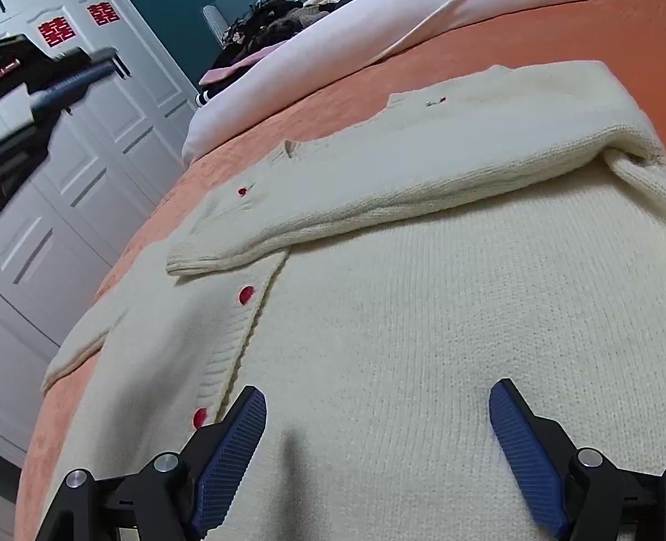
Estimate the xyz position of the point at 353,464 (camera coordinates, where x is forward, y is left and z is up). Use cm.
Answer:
(11.6, -0.6, -7.2)

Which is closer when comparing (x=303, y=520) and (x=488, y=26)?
(x=303, y=520)

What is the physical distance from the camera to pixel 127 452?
0.20 metres

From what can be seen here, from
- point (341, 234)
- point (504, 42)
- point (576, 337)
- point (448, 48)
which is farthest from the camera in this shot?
point (448, 48)

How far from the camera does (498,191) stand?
15.9 cm

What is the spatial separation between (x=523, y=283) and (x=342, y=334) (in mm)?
86

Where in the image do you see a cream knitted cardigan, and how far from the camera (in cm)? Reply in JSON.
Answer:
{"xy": [433, 344], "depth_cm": 13.4}

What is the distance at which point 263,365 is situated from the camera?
18.0 cm

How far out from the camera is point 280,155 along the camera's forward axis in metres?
0.40

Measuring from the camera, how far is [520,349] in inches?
4.37

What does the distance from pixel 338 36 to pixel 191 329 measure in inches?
29.40

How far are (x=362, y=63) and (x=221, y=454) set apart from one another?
82.9 cm

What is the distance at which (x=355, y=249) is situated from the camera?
202mm

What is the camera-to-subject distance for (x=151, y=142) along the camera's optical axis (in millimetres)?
1527

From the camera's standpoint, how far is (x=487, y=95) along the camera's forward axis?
232 millimetres

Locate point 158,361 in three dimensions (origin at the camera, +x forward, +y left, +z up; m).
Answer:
(0.238, 0.136, -0.066)

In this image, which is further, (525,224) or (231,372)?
(231,372)

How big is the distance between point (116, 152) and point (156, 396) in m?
1.57
